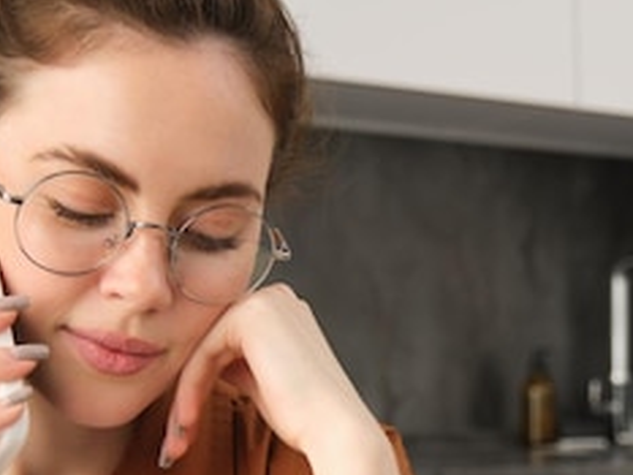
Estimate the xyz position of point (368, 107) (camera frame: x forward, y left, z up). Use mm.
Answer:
(2617, -88, 219)

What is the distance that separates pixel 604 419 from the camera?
299cm

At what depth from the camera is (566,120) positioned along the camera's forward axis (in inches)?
109

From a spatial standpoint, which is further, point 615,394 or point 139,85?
point 615,394

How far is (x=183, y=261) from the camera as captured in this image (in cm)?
106

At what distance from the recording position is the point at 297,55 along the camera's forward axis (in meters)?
1.22

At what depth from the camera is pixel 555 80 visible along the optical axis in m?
2.57

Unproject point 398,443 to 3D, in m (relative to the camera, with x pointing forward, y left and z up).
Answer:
(1.21, -0.06, -0.16)

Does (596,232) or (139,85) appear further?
(596,232)

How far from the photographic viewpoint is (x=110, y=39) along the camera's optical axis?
1071mm

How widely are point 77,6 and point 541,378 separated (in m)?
1.88

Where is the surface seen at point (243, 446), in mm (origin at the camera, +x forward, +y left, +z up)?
(1186, 56, -161)

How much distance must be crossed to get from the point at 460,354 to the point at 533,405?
0.17 metres

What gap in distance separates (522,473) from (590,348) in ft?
3.01

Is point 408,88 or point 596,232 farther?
point 596,232

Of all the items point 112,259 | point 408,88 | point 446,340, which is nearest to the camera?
point 112,259

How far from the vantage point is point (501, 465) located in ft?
7.29

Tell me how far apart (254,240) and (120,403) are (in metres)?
0.15

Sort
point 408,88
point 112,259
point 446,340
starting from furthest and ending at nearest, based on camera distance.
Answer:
point 446,340, point 408,88, point 112,259

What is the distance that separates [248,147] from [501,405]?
190cm

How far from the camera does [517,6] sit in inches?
99.5

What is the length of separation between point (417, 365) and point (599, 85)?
0.61 meters

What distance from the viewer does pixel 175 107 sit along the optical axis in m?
1.03
